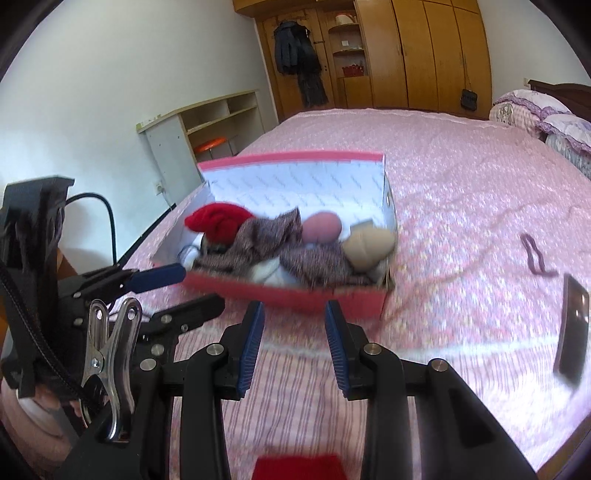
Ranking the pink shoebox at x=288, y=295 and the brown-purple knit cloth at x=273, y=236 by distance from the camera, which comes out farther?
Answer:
The brown-purple knit cloth is deeper.
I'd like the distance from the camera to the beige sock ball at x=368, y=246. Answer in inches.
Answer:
7.1 in from the camera.
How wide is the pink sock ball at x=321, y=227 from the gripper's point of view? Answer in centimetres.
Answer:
About 4.3 cm across.
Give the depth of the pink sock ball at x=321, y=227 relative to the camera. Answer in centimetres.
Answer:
Estimated at 23.9 cm.
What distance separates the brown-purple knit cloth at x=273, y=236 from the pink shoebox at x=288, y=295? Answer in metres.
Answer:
About 0.074 m, straight-line.
